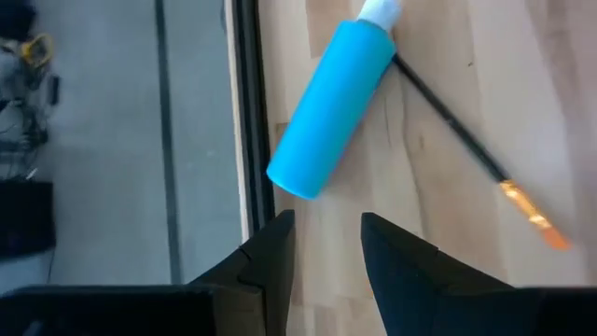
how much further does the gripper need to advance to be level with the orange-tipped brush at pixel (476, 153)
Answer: 4.4 in.
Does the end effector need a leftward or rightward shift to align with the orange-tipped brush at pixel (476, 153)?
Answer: Right.
